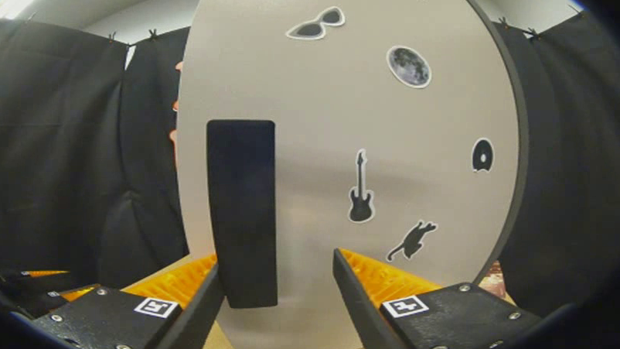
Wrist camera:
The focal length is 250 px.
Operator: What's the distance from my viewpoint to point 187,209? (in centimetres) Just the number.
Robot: 14.4
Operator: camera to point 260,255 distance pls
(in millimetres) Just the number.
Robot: 125
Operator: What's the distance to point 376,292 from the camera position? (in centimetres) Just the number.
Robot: 9.6
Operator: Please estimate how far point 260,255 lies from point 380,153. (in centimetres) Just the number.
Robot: 10.8
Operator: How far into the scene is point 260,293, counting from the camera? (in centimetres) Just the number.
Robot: 13.0
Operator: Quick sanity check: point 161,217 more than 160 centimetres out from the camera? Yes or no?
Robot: no
